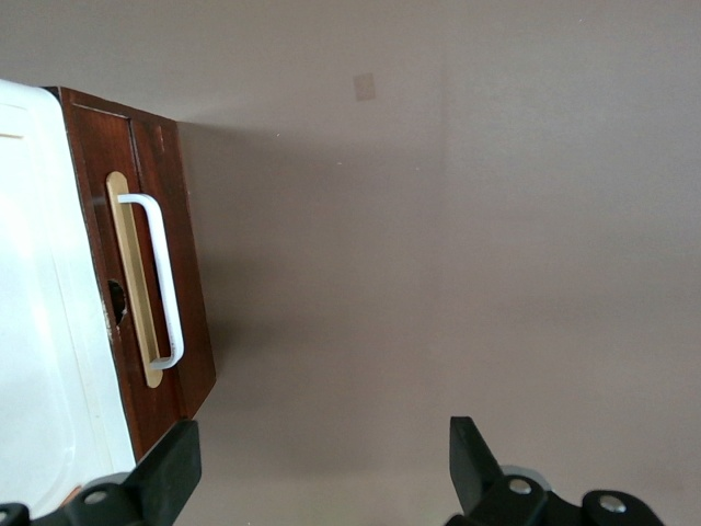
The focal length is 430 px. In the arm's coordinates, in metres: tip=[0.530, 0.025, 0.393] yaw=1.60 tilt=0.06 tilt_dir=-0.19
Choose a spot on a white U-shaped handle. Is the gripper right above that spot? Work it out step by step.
White U-shaped handle: pixel (154, 216)
Where the gripper would land: (346, 243)
Error right in the image ≈ -0.170 m
Error up in the image ≈ 0.050 m
Image right, in the arm's axes = (cos(yaw), sin(yaw)) = (cos(1.60), sin(1.60)) = (-0.029, 1.000)
Image up, in the arm's axes = (-sin(yaw), cos(yaw)) = (-1.000, -0.029)
Move = error right × image right + error up × image up = -0.170 × (-0.029, 1.000) + 0.050 × (-1.000, -0.029) = (-0.045, -0.171) m
Target = tip + move = (0.530, 0.025) + (-0.045, -0.171) = (0.485, -0.146) m
Distance to move = √((-0.045)² + (-0.171)²) = 0.177 m
Lined up (within 0.02 m)? 0.177 ≥ 0.02, so no
